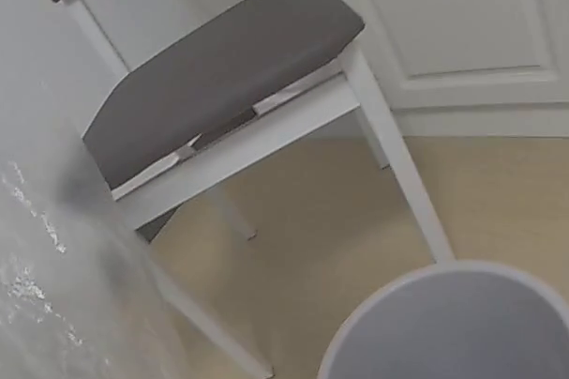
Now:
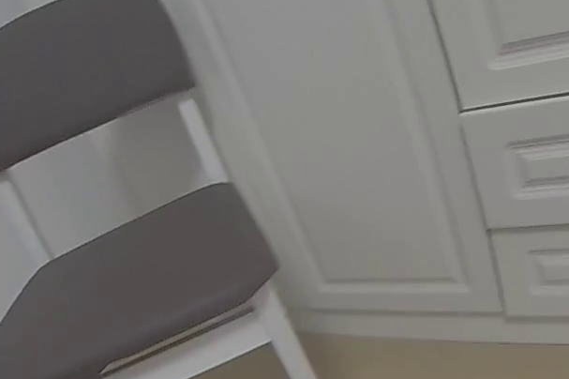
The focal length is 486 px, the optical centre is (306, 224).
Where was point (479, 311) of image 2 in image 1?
[567, 102]
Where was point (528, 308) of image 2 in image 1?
out of view
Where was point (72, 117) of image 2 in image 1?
out of view
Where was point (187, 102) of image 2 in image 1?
out of view
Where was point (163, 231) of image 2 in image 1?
[241, 19]
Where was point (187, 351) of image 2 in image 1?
[276, 119]
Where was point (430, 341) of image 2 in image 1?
[516, 137]
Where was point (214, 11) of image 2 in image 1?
out of view
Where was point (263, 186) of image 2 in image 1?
out of view
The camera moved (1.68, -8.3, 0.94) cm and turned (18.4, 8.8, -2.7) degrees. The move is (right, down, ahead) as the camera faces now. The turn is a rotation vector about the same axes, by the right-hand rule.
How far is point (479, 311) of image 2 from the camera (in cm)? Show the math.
In image 1: (567, 102)
Lens distortion: too large to triangulate
Estimated depth ≈ 80.8 cm
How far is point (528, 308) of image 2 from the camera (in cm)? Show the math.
In image 1: out of view, so can't triangulate
Estimated depth ≈ 75.2 cm
